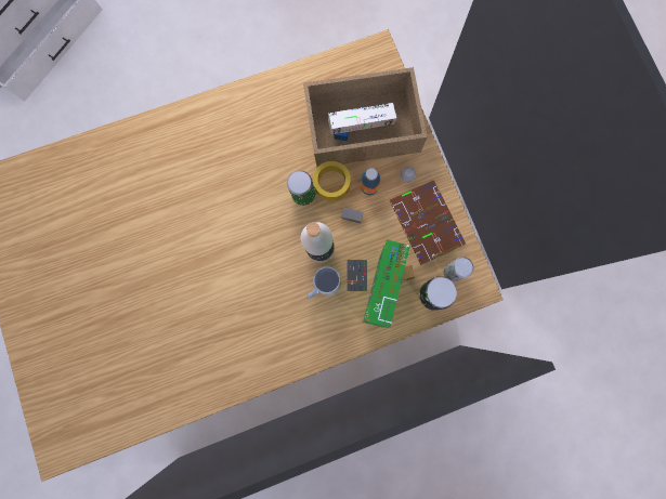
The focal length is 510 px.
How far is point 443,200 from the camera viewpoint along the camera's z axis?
4.610 ft

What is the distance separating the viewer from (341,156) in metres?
1.381

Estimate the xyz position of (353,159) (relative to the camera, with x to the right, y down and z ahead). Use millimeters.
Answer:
(58, -252, 1423)

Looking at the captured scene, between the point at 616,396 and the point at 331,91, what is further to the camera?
the point at 616,396

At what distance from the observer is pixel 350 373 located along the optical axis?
2.262 m

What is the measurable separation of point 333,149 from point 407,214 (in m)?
0.273

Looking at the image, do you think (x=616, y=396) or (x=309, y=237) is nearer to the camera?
(x=309, y=237)

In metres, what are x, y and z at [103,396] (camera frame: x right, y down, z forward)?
(-0.594, 0.381, 1.377)

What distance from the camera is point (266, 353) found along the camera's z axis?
137.8 cm

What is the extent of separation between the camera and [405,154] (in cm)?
144.2

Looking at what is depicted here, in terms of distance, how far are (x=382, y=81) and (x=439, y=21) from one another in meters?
1.352

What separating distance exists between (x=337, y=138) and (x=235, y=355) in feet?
2.155

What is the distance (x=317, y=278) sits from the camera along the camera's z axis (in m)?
1.393

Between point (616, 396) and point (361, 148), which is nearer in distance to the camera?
point (361, 148)

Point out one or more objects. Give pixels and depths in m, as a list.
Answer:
- box [387,284]: 1.120 m
- card [356,275]: 1.399 m
- bottle [317,241]: 1.183 m

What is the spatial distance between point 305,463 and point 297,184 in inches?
26.49

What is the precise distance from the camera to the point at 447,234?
139.1cm

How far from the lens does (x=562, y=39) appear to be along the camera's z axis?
1.160m
